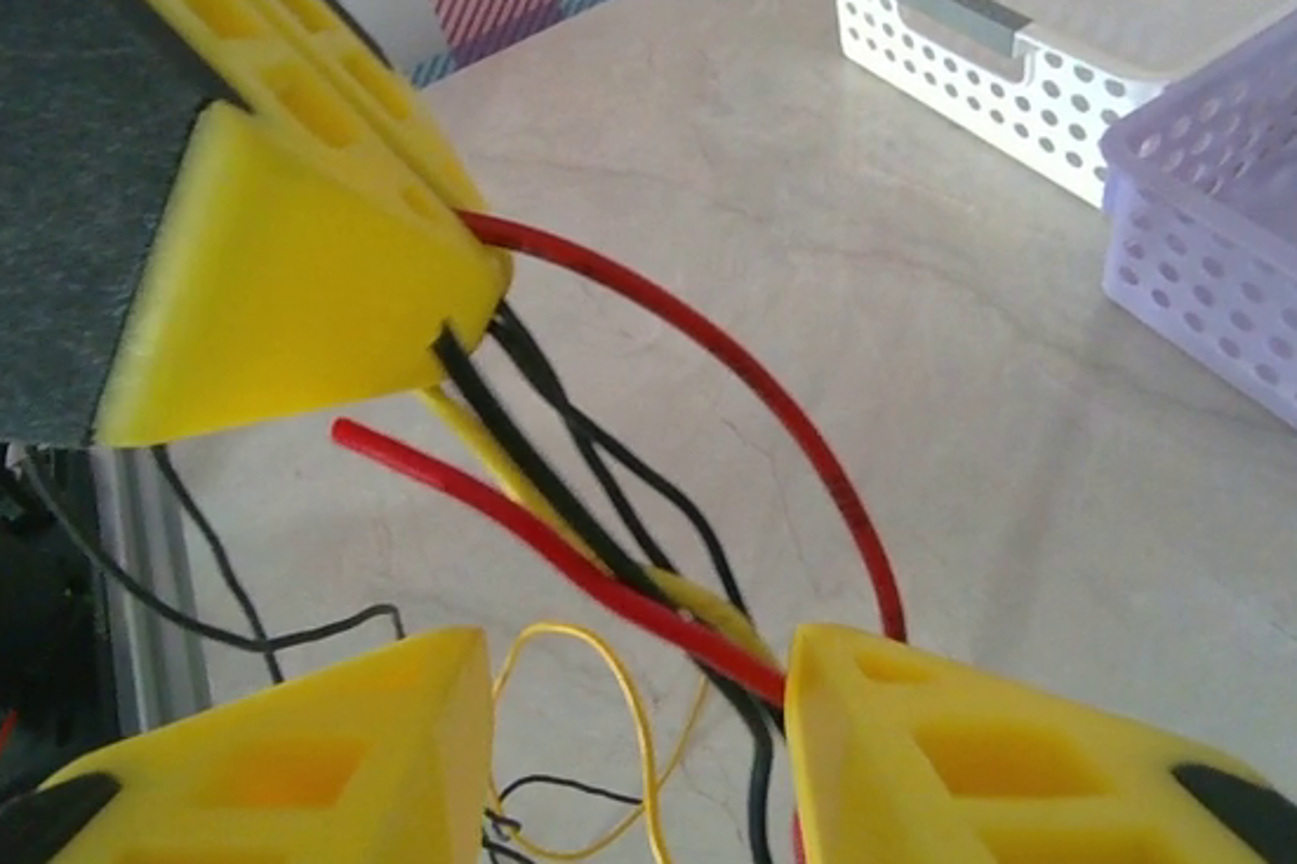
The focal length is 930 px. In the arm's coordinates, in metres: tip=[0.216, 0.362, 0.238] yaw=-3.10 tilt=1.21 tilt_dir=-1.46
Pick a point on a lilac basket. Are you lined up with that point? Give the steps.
Lilac basket: at (1248, 180)
Where the gripper would land if lowered straight down: below the image
Offset right in the image ≈ 0.227 m
Offset up in the image ≈ 0.269 m
Image right, in the arm's axes = (cos(yaw), sin(yaw)) = (cos(-3.10), sin(-3.10)) = (-0.999, -0.042)
Image up, in the arm's axes = (-sin(yaw), cos(yaw)) = (0.042, -0.999)
Move = offset right × image right + offset up × image up = 0.227 × (-0.999, -0.042) + 0.269 × (0.042, -0.999) = (-0.215, -0.278) m
Goal = tip + move = (0.216, 0.362) + (-0.215, -0.278) = (0.001, 0.084) m
Distance to move = √((-0.215)² + (-0.278)²) = 0.351 m
Lined up (within 0.02 m)? 0.351 ≥ 0.02, so no
